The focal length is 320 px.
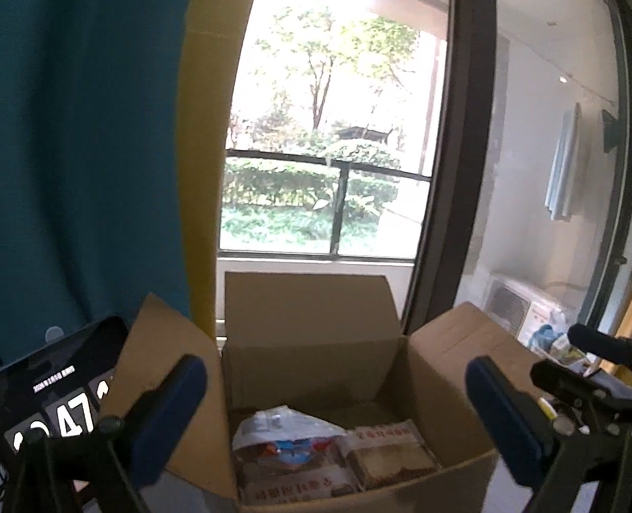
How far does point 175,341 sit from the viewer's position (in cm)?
29.0

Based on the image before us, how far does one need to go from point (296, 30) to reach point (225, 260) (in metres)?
1.509

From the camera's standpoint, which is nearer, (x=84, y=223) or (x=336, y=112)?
(x=84, y=223)

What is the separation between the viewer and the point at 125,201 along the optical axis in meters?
0.262

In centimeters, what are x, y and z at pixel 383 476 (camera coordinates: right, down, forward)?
(7.5, 25.4, 29.0)

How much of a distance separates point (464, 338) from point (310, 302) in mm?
228

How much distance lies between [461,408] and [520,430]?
306mm

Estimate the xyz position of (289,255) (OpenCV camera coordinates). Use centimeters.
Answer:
(-17.0, -0.6, 197.5)

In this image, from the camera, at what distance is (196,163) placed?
0.948ft

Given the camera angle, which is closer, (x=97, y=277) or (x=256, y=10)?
(x=97, y=277)

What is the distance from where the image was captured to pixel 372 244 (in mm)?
2160

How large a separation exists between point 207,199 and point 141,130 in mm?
109

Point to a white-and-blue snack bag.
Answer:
(284,431)

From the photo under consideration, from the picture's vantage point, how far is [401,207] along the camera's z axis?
2.118 metres

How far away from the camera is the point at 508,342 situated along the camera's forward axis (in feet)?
1.137

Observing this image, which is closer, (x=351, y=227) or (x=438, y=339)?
(x=438, y=339)

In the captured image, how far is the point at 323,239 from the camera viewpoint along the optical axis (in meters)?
2.036

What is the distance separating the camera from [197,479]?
0.169 m

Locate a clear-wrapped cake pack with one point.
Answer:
(390,454)
